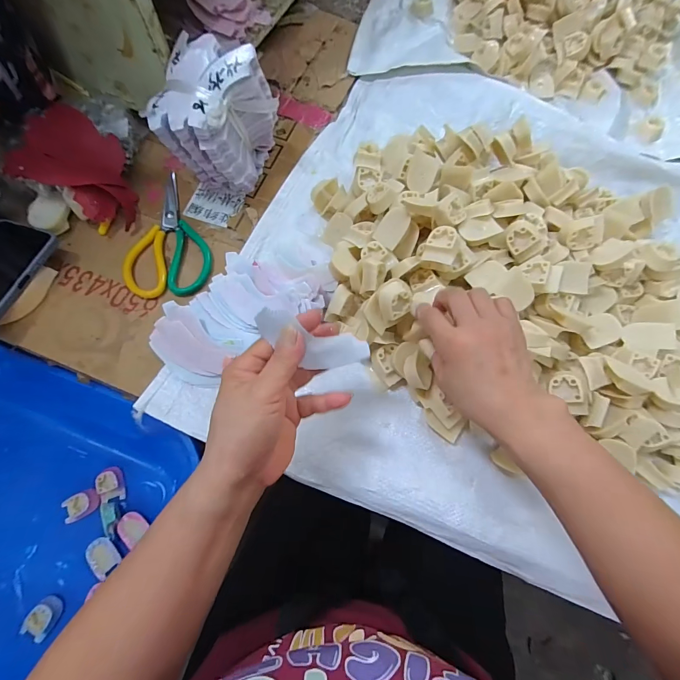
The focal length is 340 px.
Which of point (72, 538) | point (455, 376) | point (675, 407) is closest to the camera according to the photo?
point (455, 376)

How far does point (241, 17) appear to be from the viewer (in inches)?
20.00

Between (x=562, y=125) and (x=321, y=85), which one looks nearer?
(x=562, y=125)

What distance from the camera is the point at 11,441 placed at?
57.5cm

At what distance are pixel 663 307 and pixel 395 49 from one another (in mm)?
584

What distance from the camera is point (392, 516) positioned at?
355 mm

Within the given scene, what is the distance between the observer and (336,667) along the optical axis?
0.193m

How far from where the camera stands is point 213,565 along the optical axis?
0.236 metres

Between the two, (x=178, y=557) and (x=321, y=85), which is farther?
(x=321, y=85)

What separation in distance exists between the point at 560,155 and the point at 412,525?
560 mm

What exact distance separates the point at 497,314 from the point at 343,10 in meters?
0.711

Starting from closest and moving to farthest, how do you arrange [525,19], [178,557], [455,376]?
[178,557] < [455,376] < [525,19]

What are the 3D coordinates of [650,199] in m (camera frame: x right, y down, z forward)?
(0.403, -0.182, 0.442)

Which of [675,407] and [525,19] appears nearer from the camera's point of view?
[675,407]

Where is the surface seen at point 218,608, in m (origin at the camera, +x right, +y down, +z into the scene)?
(-0.137, 0.305, 0.386)

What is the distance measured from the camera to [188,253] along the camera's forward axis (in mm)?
454

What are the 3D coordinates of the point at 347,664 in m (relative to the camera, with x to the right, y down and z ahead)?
(0.004, 0.187, 0.197)

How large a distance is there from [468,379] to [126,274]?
0.419 meters

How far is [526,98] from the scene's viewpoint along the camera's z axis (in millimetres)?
504

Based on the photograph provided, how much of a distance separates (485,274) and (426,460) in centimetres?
22.7

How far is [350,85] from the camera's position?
56.4 cm

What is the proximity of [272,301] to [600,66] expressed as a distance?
716mm

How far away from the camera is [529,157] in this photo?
1.539 ft
